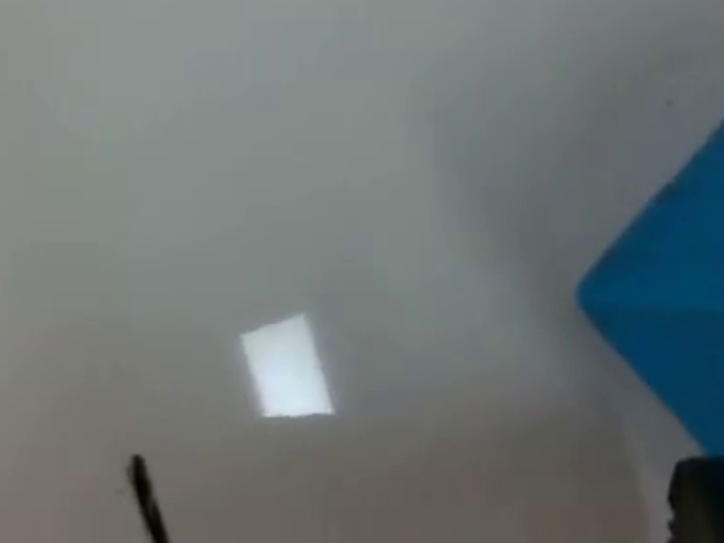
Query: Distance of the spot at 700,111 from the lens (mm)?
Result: 155 mm
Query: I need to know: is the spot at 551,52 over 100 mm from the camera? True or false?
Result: true
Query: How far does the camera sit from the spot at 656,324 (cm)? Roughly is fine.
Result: 13 cm
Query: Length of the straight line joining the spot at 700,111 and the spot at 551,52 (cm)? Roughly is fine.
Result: 2 cm
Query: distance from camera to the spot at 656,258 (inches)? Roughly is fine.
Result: 5 in
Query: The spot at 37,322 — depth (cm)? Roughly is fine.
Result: 12 cm
